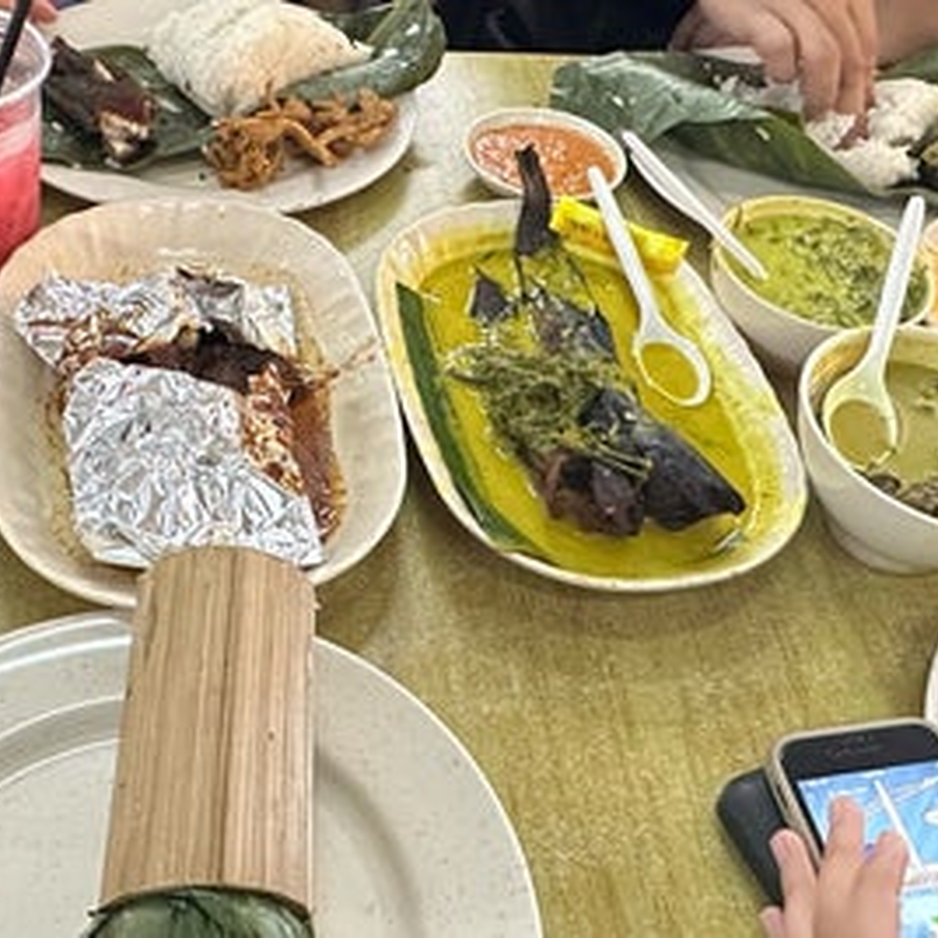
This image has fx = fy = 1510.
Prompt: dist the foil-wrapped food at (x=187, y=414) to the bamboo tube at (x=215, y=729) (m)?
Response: Roughly 0.183 m

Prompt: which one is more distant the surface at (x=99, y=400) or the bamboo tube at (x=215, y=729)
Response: The surface at (x=99, y=400)

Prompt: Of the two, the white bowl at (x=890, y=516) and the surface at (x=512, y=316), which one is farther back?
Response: The surface at (x=512, y=316)

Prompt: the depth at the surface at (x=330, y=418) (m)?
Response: Roughly 0.644 m

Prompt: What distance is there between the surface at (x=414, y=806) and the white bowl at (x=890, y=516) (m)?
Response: Roughly 0.217 m

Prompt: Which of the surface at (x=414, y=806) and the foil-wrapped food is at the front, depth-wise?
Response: The surface at (x=414, y=806)

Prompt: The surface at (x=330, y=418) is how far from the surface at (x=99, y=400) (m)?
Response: Roughly 0.101 m

